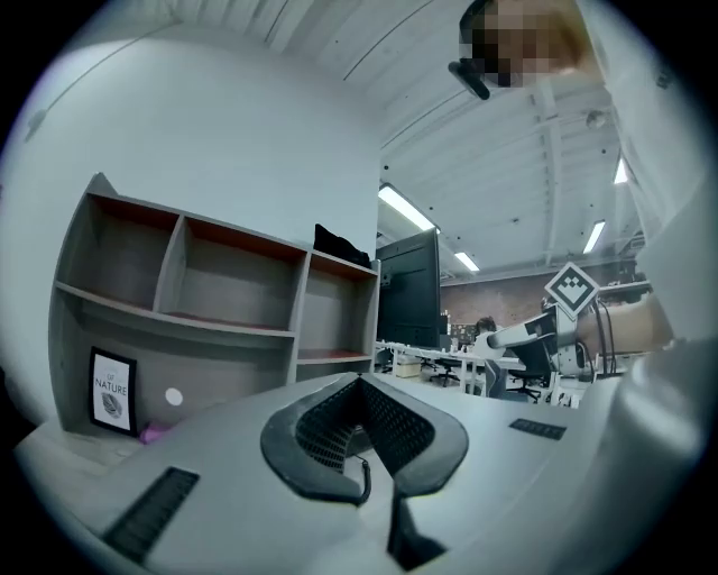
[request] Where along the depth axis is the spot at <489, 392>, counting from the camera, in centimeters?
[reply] Looks like 126.5 cm.
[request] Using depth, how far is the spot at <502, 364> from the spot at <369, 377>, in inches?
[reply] Estimated: 93.5 in.
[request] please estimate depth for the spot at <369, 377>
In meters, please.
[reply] The camera is 0.101 m from the spot at <369, 377>.
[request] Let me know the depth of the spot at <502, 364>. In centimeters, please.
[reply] Its depth is about 153.3 cm.
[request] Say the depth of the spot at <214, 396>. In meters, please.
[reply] Looks like 0.337 m.
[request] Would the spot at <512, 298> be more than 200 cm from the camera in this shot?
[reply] yes
